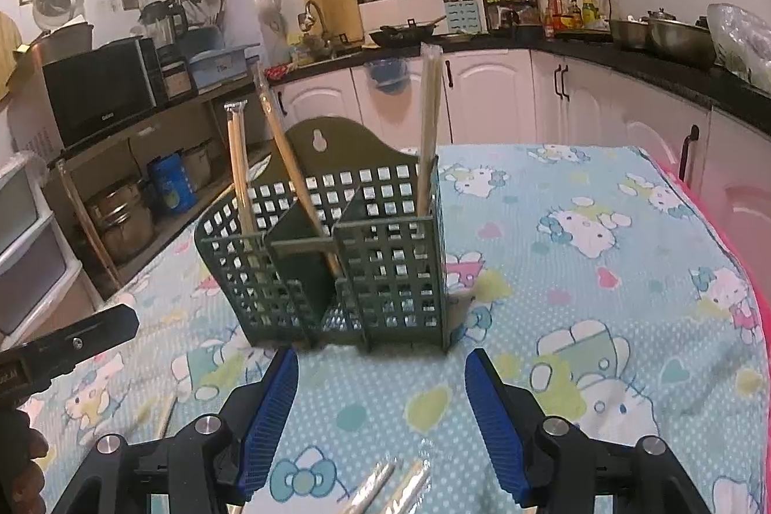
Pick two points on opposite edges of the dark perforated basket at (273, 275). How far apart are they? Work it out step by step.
True size ≈ 17.9 cm
Edges: (320, 342), (325, 117)
Apparent size = √((325 − 320)² + (342 − 117)²) = 225 px
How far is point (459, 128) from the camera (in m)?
1.577
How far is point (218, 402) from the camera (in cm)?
25.1
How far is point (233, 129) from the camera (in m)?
0.282
